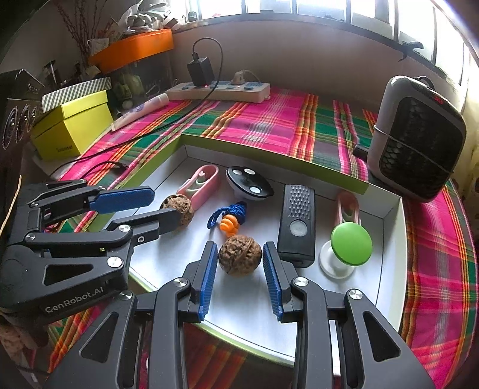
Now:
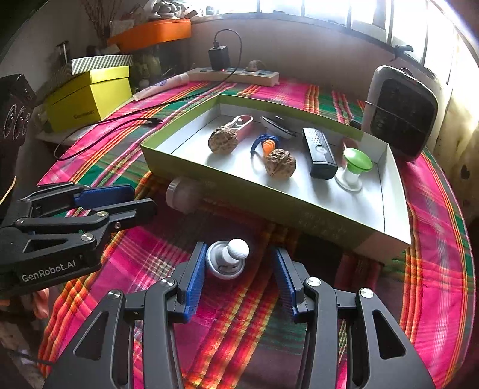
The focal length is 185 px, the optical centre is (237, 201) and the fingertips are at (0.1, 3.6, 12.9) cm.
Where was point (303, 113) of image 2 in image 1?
[285, 158]
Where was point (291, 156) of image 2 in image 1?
[254, 246]
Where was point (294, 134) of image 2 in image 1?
[271, 193]
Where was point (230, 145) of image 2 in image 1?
[182, 221]
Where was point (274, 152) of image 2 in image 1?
[232, 241]
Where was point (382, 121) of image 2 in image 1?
[395, 156]
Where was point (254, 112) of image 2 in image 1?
[224, 157]
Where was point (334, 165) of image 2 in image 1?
[314, 256]
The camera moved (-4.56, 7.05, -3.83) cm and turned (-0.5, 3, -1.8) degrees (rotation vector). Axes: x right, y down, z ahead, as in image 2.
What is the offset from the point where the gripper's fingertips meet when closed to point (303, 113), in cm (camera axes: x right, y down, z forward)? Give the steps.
In image 1: (285, 158)
Lens distortion: too large to triangulate
Estimated depth ≈ 19.9 cm
Right of the camera ≈ 8.1 cm
Down from the camera ≈ -10.8 cm
From the fingertips = (right, down, depth) - fingertips = (8.1, -10.8, 19.9) - (0.1, 3.6, 12.9) = (8.0, -14.4, 7.0) cm
Would closing now pinch that exact spot? no
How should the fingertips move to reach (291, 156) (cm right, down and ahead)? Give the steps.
In image 1: (254, 246)
Lens distortion: small
Without the rotation = (254, 246) rotated by (0.5, -3, 1.8) degrees = (243, 245)
Parallax in y = 245 - 156 = 89 px
Pixels from centre = 245 - 201 = 44 px
Depth = (focal length × move down - pixels from centre × move ahead) / parallax = (185 × 7.05 - 44 × (-3.83)) / 89 = (1304.25 - (-168.52)) / 89 = 1472.77 / 89 = 16.5 cm
Right of the camera ≈ 5.0 cm
Down from the camera ≈ -4.1 cm
From the fingertips = (right, down, depth) - fingertips = (5.0, -4.1, 16.5) - (0.1, 3.6, 12.9) = (4.9, -7.7, 3.6) cm
Would closing now pinch that exact spot? no
